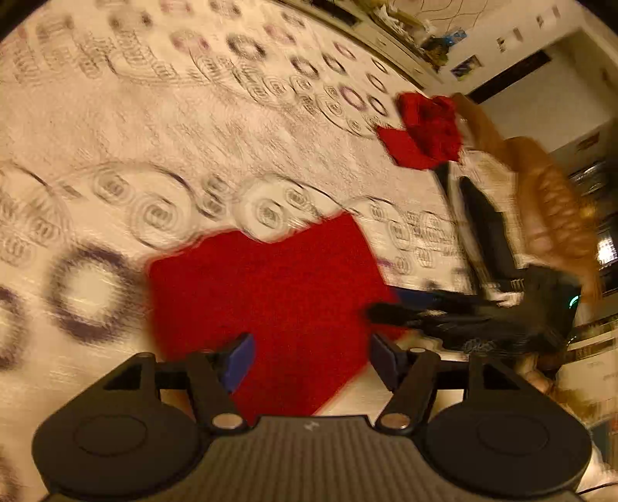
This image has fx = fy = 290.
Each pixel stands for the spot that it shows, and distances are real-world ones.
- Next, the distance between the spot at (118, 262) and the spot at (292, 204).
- ~161 mm
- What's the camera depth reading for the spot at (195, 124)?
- ~223 mm
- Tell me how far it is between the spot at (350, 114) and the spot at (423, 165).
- ~182 mm
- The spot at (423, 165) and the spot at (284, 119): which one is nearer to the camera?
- the spot at (284, 119)
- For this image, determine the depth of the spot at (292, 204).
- ~261 mm
